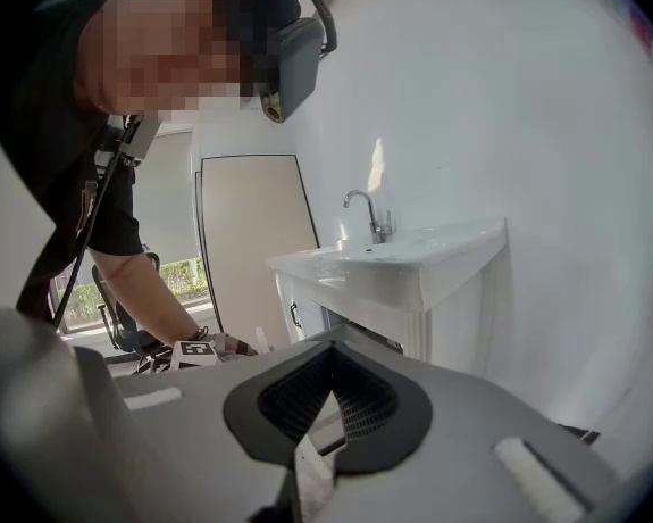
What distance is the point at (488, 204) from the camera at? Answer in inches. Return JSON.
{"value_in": 14.7}
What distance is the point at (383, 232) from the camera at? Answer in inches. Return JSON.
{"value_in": 30.0}
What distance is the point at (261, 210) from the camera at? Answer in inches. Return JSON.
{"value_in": 53.4}
